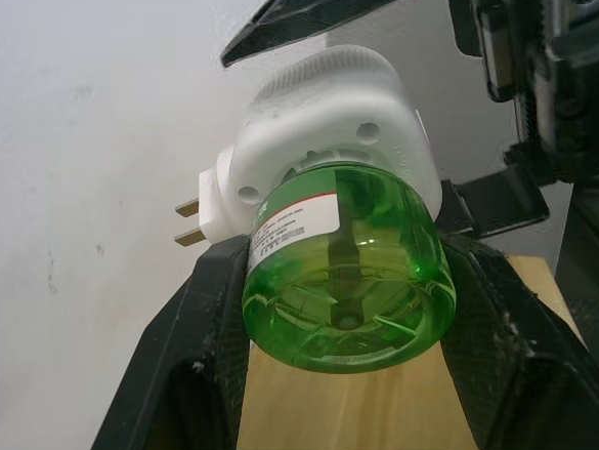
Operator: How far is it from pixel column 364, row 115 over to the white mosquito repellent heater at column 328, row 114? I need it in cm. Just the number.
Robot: 0.8
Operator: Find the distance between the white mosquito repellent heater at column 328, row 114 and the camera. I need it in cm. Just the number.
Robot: 8.7
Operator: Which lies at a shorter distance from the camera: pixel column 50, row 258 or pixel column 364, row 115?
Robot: pixel column 364, row 115
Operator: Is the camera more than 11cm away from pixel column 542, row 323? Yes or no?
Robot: No.
